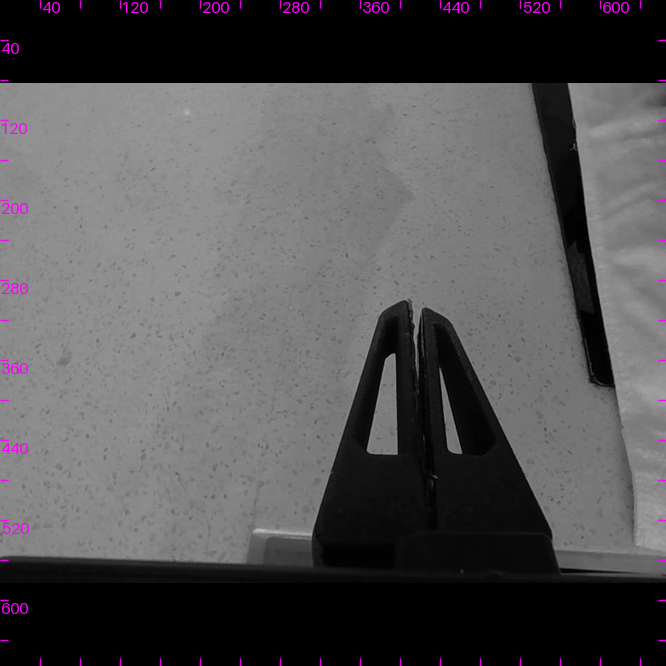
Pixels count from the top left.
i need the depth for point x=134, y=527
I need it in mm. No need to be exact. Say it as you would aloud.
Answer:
Two hundred fifty-eight millimetres
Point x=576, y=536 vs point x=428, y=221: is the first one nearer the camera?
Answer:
Yes
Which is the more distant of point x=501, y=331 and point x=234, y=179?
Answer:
Point x=234, y=179
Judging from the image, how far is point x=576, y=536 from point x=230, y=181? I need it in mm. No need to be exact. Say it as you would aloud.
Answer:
Three hundred fifty-four millimetres
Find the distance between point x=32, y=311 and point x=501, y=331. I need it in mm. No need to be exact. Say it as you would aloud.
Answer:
Three hundred twenty-nine millimetres
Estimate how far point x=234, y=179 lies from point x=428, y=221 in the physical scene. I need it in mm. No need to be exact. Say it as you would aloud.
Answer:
One hundred sixty-five millimetres
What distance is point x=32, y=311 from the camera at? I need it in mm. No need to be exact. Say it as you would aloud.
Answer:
Three hundred thirty-six millimetres
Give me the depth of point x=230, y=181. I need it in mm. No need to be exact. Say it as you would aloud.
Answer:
Three hundred eighty-three millimetres
